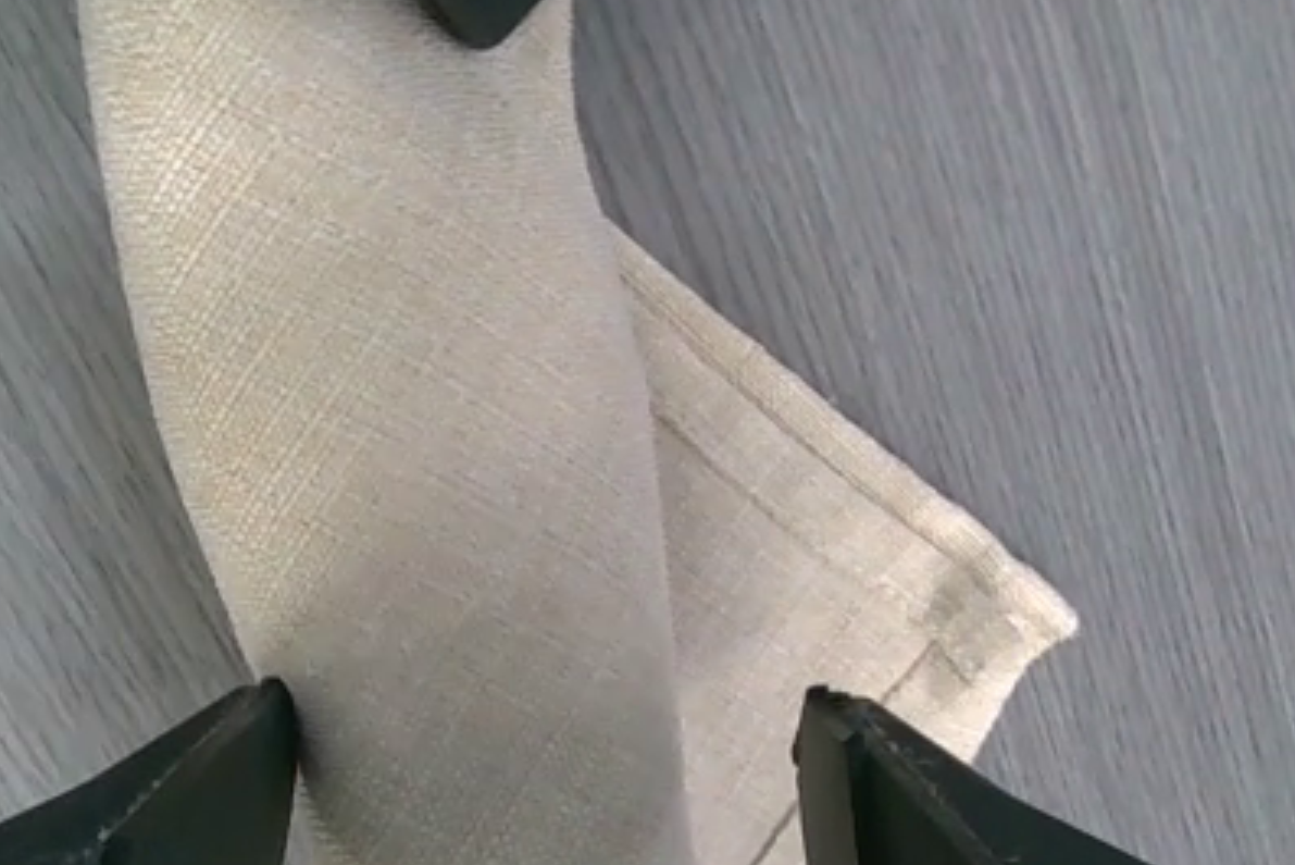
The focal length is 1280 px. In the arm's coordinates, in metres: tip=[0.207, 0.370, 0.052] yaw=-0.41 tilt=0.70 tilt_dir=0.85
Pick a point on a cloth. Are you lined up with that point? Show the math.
Cloth: at (543, 540)
Going straight down, the gripper lands at: (548, 727)
Gap right in the image ≈ -0.001 m
Gap up in the image ≈ 0.023 m
Image right, in the arm's axes = (cos(yaw), sin(yaw)) = (cos(-0.41), sin(-0.41)) = (0.917, -0.399)
Image up, in the arm's axes = (-sin(yaw), cos(yaw)) = (0.399, 0.917)
Move = gap right * image right + gap up * image up = -0.001 * (0.917, -0.399) + 0.023 * (0.399, 0.917) = (0.008, 0.021) m
New position = tip + move = (0.207, 0.370) + (0.008, 0.021) = (0.215, 0.391) m
Distance to move = sqrt(0.008^2 + 0.021^2) = 0.022 m
Lined up (within 0.02 m)? 0.022 >= 0.02, so no
